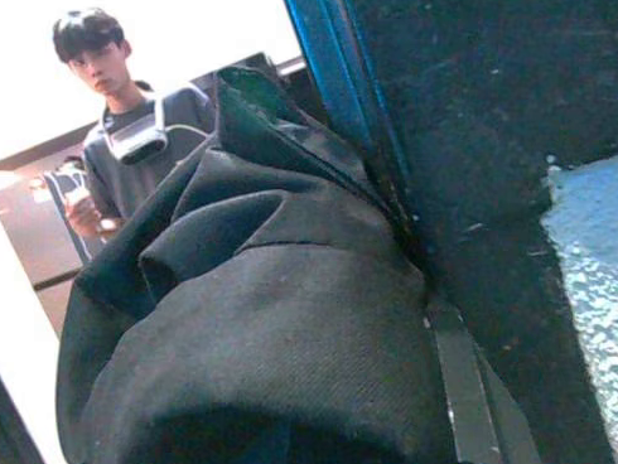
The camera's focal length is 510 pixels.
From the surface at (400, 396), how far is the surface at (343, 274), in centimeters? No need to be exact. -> 2
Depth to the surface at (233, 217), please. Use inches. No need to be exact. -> 4
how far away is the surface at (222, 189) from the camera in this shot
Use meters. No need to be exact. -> 0.11
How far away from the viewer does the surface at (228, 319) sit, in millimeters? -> 72
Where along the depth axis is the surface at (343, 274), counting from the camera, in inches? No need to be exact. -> 3
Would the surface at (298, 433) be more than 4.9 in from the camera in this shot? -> no
